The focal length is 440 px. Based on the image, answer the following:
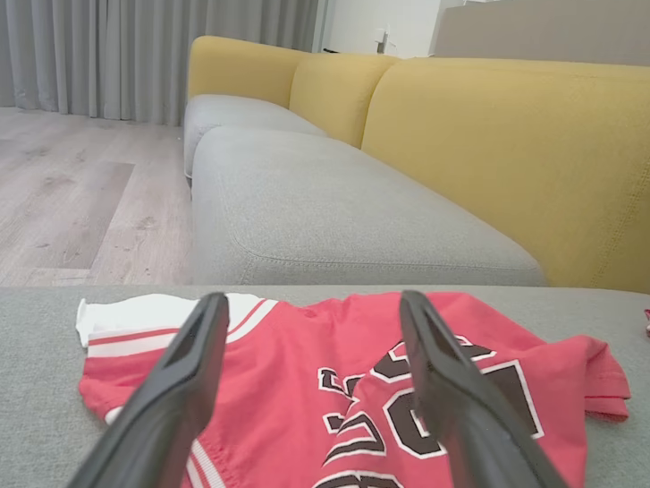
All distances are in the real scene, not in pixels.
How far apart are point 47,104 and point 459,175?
3.164 m

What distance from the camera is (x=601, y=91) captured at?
0.774m

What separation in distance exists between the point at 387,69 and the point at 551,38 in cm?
54.3

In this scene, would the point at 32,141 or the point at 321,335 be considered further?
the point at 32,141

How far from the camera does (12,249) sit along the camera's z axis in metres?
1.153

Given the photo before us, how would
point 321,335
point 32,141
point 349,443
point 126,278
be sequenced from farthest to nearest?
point 32,141 → point 126,278 → point 321,335 → point 349,443

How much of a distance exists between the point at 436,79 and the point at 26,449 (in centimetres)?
128.4

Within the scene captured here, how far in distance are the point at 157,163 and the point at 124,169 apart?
0.218 m

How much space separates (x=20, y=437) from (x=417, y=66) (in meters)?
1.447

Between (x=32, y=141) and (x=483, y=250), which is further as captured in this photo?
(x=32, y=141)

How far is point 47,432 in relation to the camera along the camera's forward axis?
211 mm

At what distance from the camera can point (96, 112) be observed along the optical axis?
3.208 m

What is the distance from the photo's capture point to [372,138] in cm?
160.3

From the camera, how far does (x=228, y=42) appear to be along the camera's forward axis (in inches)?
103.62

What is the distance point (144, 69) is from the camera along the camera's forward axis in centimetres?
320.3

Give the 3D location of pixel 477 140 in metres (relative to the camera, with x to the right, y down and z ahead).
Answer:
(0.354, -0.239, 1.039)

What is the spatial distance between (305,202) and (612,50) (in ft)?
2.957

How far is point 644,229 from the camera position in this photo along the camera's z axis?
0.709 metres

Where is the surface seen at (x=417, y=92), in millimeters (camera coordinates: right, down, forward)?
(274, -448, 1338)

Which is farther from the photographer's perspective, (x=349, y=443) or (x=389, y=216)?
(x=389, y=216)

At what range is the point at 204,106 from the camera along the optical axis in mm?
2059

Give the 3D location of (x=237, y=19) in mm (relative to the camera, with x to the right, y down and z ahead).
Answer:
(-641, -1643, 3274)

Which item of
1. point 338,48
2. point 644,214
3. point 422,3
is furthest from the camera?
point 338,48
